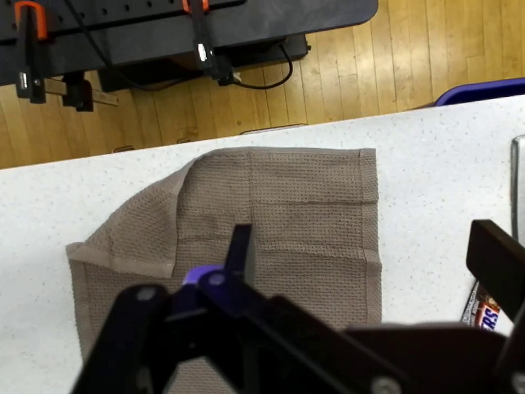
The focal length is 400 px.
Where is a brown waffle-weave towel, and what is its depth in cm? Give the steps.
Location: (296, 190)
Endpoints: (69, 262), (377, 228)
Size in pixels = sqrt((377 - 69)^2 + (262 - 228)^2) = 310 px
Physical size ≈ 34.5 cm
Distance from the camera = focal length * physical size / size in pixels = 400 * 34.5 / 310 = 44.5 cm
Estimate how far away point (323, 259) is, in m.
0.45
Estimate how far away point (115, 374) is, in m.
0.08
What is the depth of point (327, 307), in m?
0.46
